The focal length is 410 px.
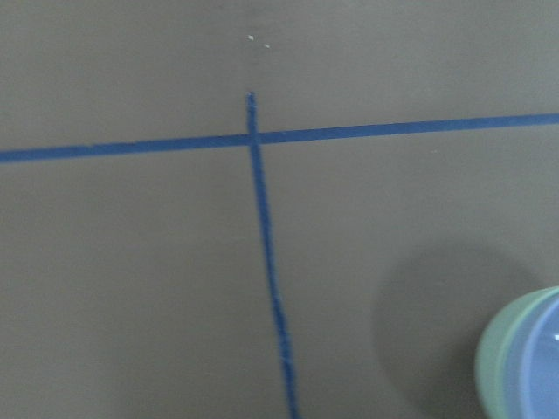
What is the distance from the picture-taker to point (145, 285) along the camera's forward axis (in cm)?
32.4

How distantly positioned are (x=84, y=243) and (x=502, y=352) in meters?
0.33

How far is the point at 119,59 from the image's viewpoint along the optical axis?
1.106 ft

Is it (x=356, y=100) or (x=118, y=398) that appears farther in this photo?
(x=356, y=100)

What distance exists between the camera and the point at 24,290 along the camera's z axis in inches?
12.48

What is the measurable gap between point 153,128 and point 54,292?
0.15 meters

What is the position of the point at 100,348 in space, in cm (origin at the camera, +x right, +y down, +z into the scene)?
(-14.1, 10.7, 31.8)

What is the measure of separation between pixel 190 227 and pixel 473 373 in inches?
10.42

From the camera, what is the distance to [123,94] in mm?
335

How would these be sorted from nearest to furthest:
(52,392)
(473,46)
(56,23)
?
(52,392) < (56,23) < (473,46)

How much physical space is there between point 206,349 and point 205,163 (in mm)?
150

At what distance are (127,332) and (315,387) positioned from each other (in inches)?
6.17

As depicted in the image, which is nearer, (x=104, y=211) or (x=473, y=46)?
(x=104, y=211)

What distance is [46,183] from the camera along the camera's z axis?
32.5 cm

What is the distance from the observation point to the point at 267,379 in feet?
1.07

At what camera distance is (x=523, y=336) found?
0.28 metres

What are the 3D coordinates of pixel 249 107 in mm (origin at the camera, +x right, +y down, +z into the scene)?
(-26, -88, 343)

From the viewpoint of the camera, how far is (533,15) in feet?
1.22

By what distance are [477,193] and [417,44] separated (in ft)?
0.46

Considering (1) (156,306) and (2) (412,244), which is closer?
(1) (156,306)

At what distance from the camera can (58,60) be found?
13.11 inches

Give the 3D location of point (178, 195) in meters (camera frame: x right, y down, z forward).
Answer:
(-0.083, -0.014, 0.332)

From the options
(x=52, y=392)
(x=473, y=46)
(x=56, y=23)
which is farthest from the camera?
(x=473, y=46)
